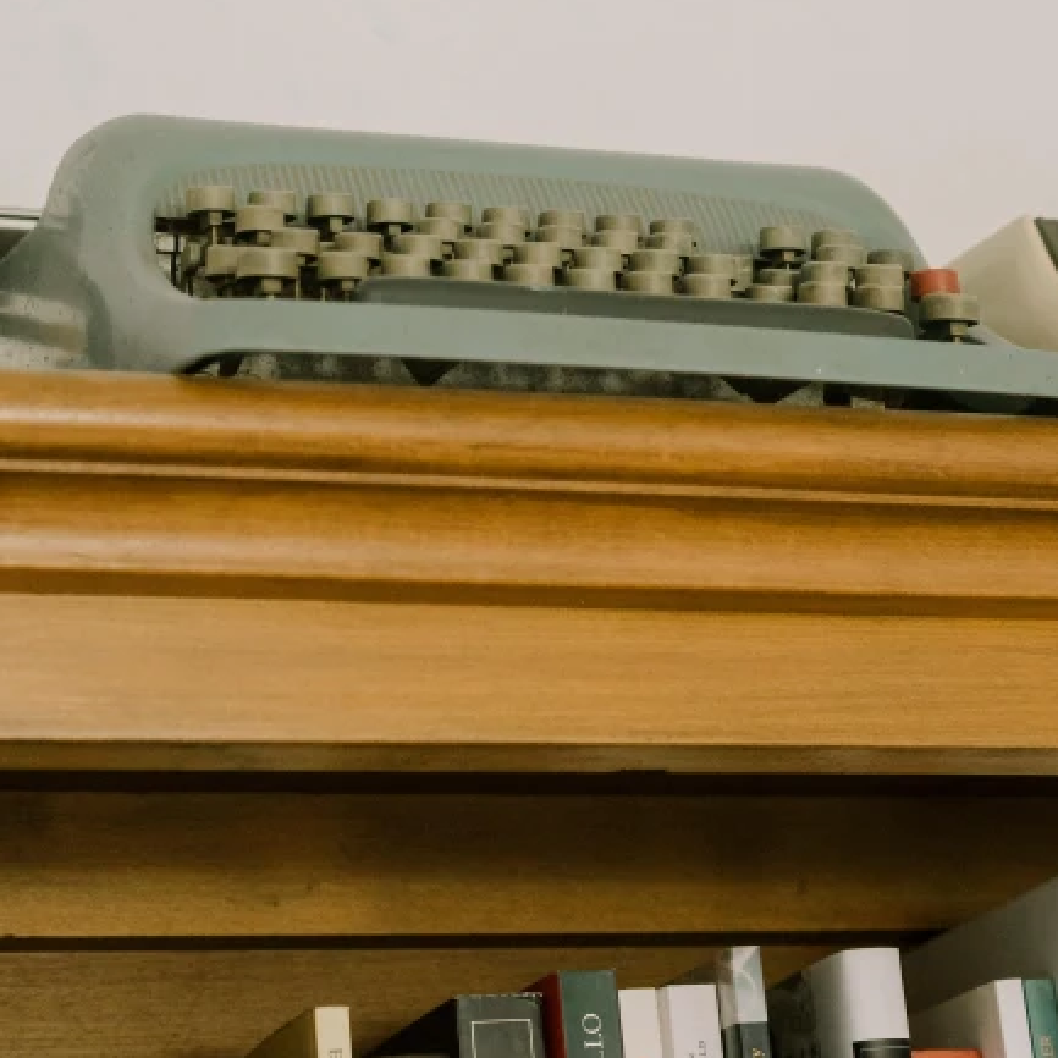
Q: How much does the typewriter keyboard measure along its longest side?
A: 26.0 centimetres
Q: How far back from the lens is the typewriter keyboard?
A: 105.5 centimetres
